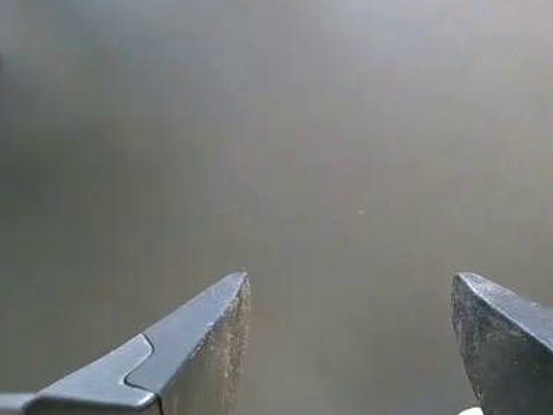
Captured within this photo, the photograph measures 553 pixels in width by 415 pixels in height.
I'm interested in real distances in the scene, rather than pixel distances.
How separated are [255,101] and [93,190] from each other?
14.6 centimetres

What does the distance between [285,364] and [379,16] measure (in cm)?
26.9

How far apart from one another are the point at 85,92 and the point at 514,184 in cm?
35.0

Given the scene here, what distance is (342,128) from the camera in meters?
0.35

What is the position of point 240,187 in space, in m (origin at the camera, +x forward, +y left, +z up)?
(0.355, 0.025, 0.015)

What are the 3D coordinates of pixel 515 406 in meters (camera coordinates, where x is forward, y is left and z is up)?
(0.078, -0.042, -0.035)

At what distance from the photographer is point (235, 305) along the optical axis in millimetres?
88

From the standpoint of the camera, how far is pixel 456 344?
28.7 cm

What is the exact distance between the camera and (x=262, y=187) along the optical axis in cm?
35.1

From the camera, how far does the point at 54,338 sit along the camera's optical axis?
0.36 m

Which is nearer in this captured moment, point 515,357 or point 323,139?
point 515,357

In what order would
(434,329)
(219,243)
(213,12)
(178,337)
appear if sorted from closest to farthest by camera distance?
(178,337), (434,329), (219,243), (213,12)

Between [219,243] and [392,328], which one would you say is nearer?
[392,328]

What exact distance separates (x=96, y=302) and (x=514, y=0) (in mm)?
384

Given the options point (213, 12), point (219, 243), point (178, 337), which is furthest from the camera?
point (213, 12)

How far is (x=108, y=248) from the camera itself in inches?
14.58

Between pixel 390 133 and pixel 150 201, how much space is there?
18.8 centimetres

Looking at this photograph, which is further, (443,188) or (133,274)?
(133,274)

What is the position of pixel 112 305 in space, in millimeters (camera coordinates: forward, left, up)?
(356, 119, -72)

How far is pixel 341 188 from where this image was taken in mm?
335

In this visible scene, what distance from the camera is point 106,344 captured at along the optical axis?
0.35 metres

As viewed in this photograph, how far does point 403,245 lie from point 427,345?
0.07 metres

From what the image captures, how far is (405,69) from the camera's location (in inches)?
13.67
